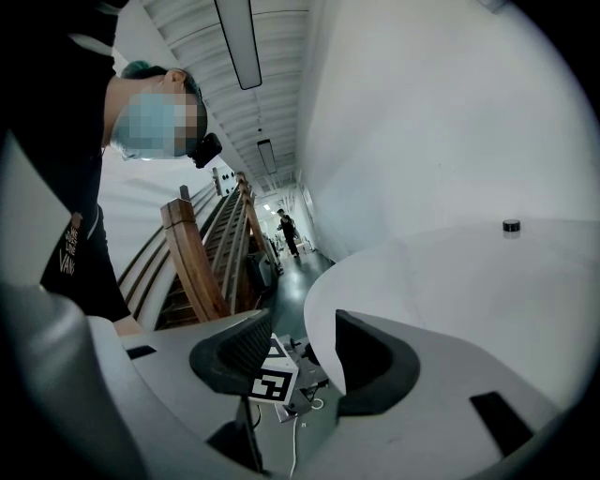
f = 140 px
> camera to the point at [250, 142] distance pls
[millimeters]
2121
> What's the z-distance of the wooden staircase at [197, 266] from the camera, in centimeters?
72.6
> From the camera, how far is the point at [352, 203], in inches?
49.1
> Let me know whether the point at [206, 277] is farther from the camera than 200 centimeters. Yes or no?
no
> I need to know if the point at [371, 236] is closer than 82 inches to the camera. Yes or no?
yes
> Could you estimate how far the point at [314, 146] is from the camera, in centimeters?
164.5
